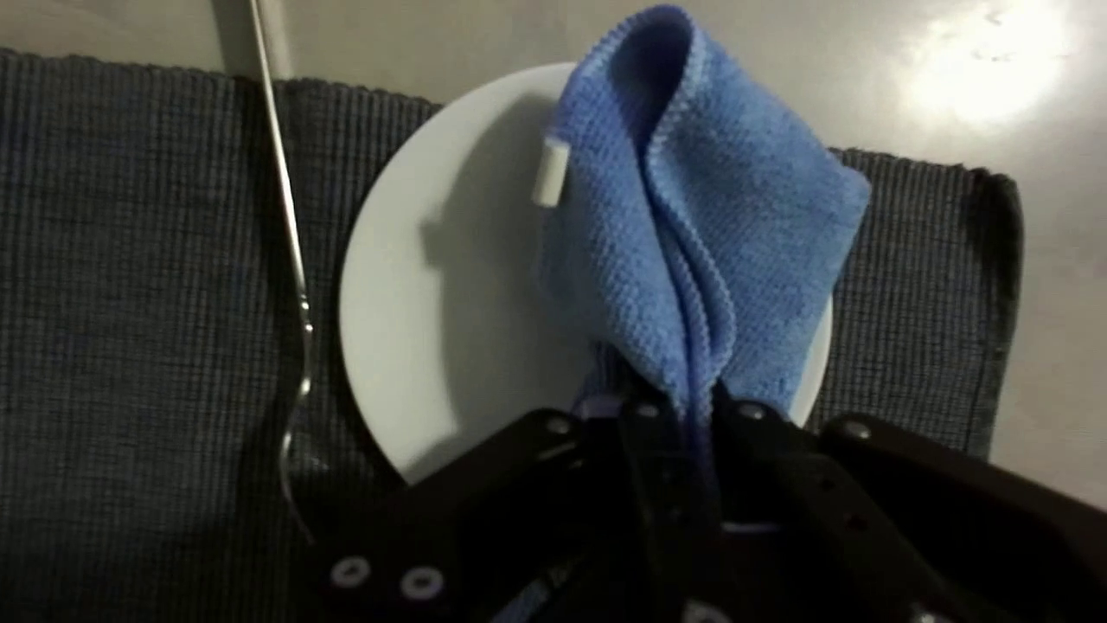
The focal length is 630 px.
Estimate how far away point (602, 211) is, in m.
0.132
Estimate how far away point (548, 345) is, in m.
0.183
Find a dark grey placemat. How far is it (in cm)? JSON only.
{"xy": [148, 351], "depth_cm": 18.2}
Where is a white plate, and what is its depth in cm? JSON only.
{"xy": [459, 356], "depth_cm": 18.2}
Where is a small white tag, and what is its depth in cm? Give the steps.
Location: (555, 148)
Edges: (544, 206), (559, 140)
Apparent span = √((559 - 544)² + (206 - 140)²) = 68 px
True span ≈ 1.4 cm
Distance = focal length · true span / apparent span = 630 · 1.4 / 68 = 13.0 cm
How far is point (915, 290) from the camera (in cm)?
19.7
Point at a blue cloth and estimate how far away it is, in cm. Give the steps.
Location: (705, 219)
Edges: (557, 106), (810, 341)
Apparent span = √((810 - 557)² + (341 - 106)²) = 345 px
True span ≈ 8.3 cm
Distance = focal length · true span / apparent span = 630 · 8.3 / 345 = 15.2 cm
